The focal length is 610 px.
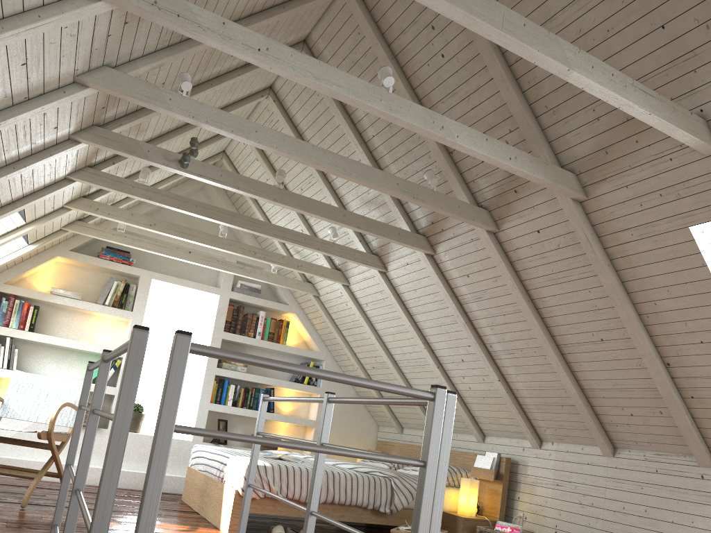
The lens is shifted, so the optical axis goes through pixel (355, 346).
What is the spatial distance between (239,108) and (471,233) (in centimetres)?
177

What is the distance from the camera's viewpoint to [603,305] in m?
3.04

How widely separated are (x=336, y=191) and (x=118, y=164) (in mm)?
1414

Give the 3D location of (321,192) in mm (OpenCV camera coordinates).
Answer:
(-247, -1104, 4396)

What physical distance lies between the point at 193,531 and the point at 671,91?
3192mm

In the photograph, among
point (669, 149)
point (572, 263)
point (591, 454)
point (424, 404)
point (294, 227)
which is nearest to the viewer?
point (424, 404)

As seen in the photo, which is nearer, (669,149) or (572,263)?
(669,149)

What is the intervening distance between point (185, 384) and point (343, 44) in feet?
11.2

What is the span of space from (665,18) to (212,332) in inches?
168

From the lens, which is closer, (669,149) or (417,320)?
(669,149)

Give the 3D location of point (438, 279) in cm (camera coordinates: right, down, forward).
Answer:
(53, -42, 387)

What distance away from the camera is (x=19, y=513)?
3332mm

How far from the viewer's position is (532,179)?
264 cm

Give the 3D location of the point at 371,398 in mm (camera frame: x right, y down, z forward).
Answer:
(51, 174, 2008)

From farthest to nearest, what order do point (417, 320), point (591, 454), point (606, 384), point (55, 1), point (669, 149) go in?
point (417, 320) > point (591, 454) > point (606, 384) > point (669, 149) > point (55, 1)

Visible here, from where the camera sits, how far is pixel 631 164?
2.49 meters

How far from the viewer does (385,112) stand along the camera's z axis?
90.0 inches

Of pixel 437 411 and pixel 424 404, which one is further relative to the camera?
pixel 424 404

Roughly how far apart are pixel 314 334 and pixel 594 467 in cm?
302

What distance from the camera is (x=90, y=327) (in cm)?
522

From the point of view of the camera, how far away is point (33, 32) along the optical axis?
1849 mm

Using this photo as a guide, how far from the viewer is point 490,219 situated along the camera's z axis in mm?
3249

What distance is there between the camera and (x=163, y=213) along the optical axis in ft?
18.3
